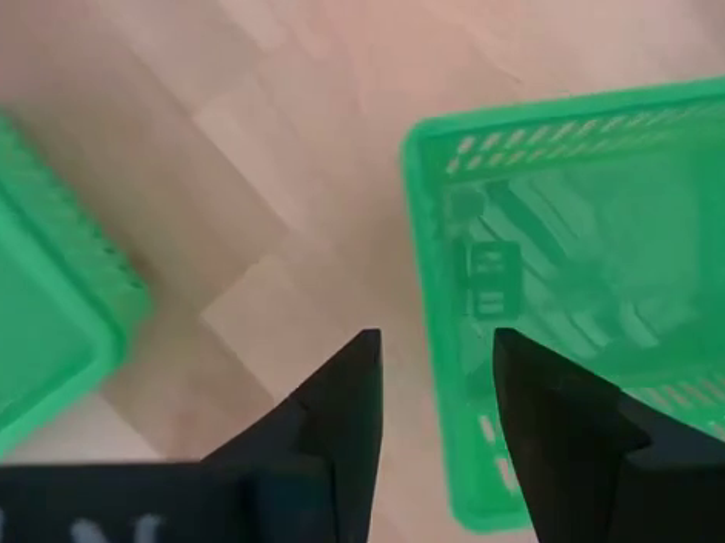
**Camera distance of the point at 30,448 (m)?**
0.191 m

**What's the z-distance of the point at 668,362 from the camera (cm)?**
17.9 cm

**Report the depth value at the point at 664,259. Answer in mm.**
174 mm

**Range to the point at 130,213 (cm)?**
18.0 cm

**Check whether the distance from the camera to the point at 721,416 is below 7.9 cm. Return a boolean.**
false

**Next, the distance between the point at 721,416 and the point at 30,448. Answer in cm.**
25.4 cm

